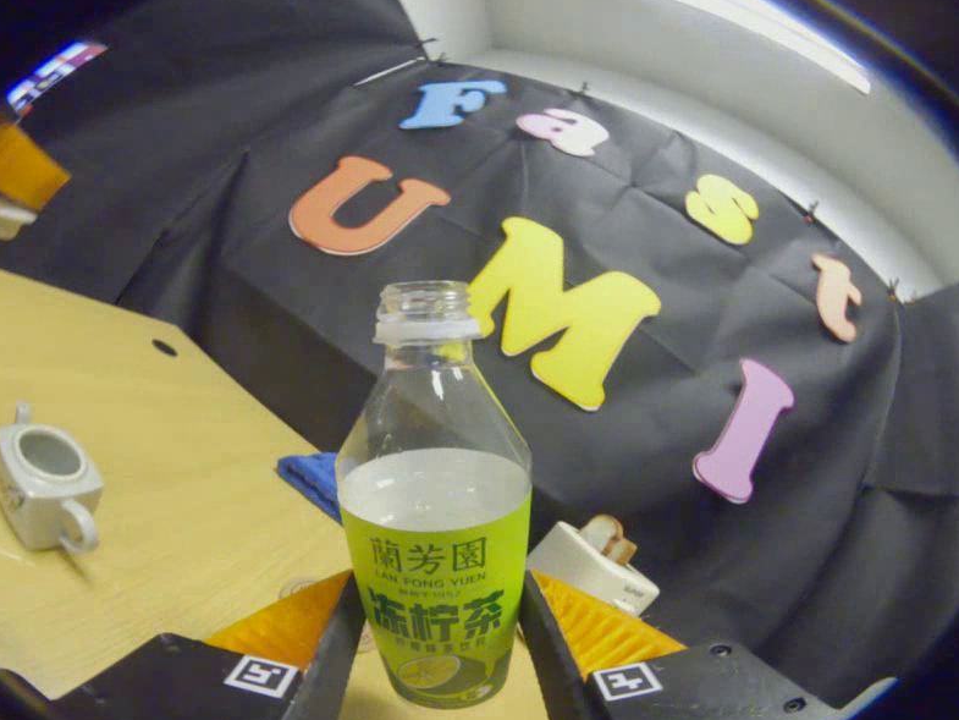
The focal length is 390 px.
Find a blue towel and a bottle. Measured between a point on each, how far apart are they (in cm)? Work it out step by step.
Blue towel: at (307, 471), depth ≈ 46.4 cm
Bottle: at (431, 456), depth ≈ 10.0 cm
Difference in the image plane ≈ 19.3 cm
Depth difference = 46.4 − 10.0 = 36.4 cm
Distance = √(difference in the image plane² + depth difference²) = √(19.3² + 36.4²) = 41.2 cm
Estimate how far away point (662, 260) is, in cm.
67.7
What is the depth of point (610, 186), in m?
0.726
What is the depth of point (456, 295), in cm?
10.5
